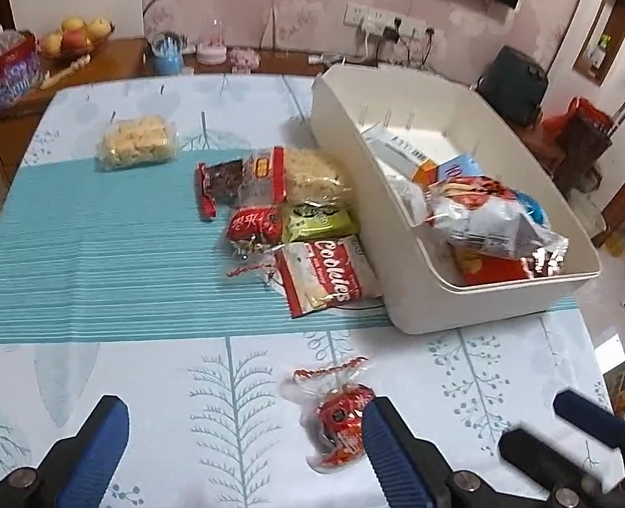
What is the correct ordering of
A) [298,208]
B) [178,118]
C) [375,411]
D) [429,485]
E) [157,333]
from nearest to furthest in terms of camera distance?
[429,485]
[375,411]
[157,333]
[298,208]
[178,118]

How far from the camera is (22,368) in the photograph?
0.733 ft

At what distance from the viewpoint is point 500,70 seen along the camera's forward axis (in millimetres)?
1374

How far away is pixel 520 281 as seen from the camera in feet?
0.873

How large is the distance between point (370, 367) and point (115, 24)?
131.9 centimetres

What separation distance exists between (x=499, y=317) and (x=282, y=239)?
22.2 cm

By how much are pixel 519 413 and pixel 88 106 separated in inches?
24.95

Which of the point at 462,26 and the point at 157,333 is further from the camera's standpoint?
the point at 462,26

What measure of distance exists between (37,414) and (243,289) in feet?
0.642

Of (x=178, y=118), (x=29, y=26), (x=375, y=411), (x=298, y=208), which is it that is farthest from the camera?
(x=29, y=26)

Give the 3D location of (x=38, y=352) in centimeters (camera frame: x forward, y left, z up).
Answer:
(23.6, 21.5, -7.3)

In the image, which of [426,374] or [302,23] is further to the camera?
[302,23]

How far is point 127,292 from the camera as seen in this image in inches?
11.26

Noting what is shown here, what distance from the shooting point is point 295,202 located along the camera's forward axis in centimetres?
34.5

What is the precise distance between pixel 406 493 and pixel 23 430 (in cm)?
27.1

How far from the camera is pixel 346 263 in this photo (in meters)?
0.331

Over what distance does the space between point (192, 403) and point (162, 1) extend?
1.372 meters

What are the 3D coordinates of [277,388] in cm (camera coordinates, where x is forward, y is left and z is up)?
(26.7, 2.4, -9.8)

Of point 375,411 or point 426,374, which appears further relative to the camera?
point 426,374

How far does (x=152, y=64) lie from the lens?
3.425 ft

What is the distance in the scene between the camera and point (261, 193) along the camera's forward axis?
0.341m

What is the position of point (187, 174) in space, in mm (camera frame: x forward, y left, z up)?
(383, 129, 86)

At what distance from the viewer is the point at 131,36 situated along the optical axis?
3.442ft
